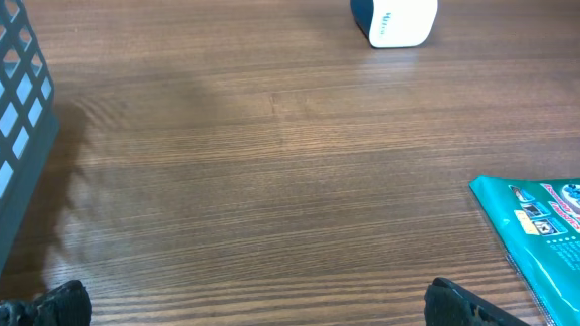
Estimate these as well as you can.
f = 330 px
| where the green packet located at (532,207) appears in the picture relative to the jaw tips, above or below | above |
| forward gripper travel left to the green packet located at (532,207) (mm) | 159 |
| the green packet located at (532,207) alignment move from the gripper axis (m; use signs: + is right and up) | (+0.225, -0.063) |
